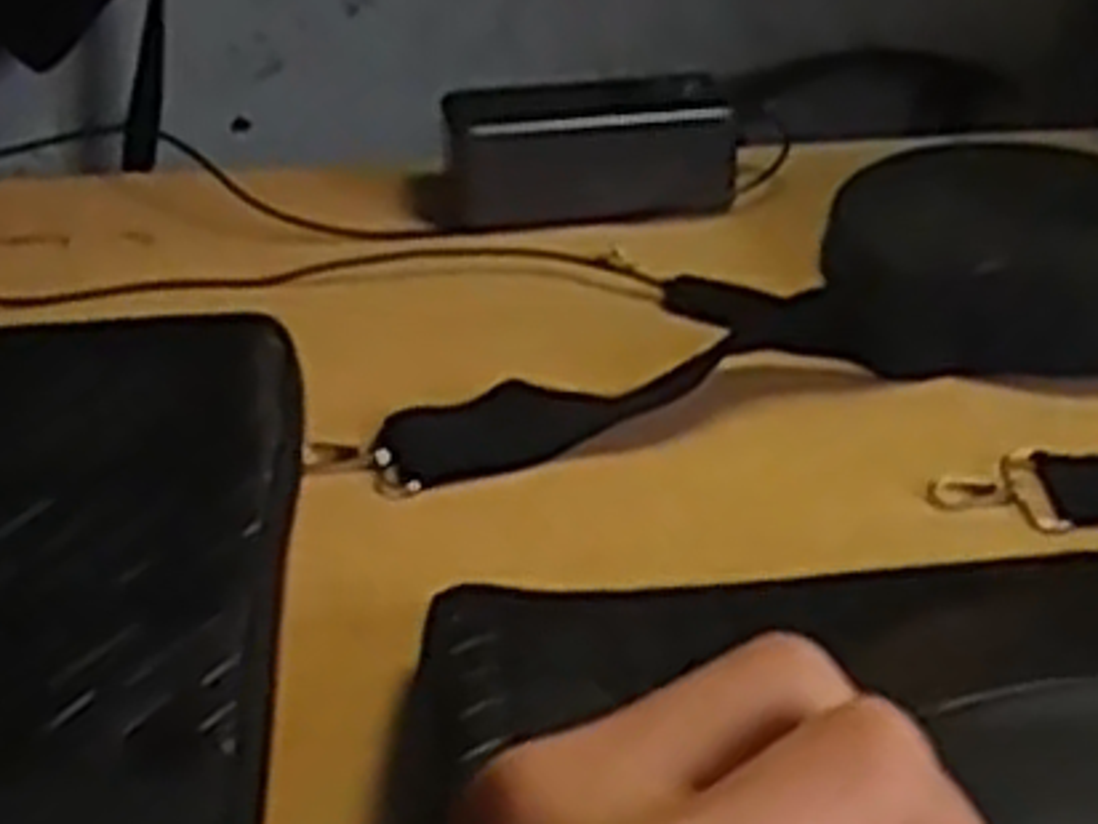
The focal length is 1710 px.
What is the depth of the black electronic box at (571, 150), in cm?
77.5
